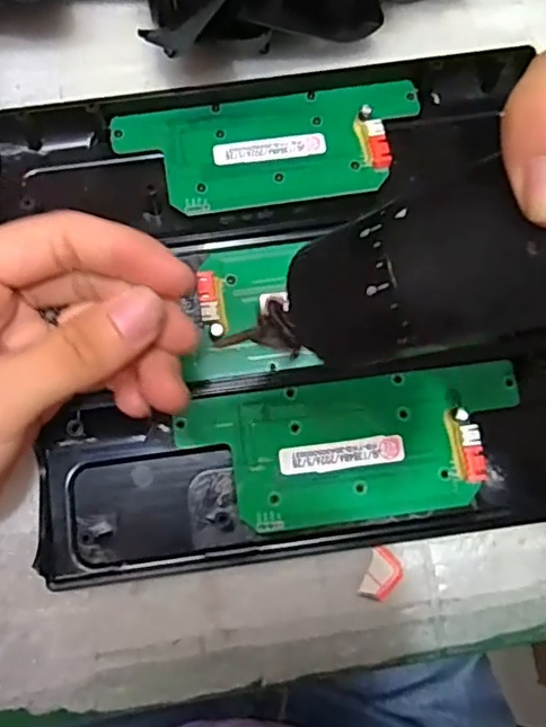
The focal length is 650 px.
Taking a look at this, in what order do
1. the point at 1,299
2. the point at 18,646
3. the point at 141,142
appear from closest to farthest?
1. the point at 1,299
2. the point at 18,646
3. the point at 141,142

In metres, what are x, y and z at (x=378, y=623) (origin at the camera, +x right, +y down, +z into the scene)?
(0.041, 0.102, 0.269)

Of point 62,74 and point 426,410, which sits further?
point 62,74

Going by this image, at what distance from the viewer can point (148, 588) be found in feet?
0.87

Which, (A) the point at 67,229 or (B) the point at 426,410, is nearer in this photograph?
(A) the point at 67,229

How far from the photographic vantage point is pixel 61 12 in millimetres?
299

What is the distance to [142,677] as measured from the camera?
26.3cm

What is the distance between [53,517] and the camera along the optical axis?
25.3cm

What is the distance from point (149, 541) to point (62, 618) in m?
0.04

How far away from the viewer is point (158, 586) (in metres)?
0.27

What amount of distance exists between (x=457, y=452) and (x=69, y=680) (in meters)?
0.17

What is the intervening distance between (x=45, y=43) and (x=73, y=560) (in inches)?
9.31

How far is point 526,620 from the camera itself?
0.906ft

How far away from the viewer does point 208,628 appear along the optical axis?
26.5cm

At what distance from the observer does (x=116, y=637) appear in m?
0.26

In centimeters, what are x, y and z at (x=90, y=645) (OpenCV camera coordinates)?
(-7.1, 10.8, 25.9)

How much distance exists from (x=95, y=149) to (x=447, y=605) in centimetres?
24.4

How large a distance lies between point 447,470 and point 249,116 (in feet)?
0.57

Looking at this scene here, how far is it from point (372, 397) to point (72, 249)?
0.13 meters

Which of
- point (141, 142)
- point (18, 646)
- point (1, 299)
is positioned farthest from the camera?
point (141, 142)

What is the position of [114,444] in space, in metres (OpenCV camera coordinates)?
(-0.064, 0.032, 0.264)

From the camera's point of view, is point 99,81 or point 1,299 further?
point 99,81

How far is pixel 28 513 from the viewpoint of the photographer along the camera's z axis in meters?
0.26
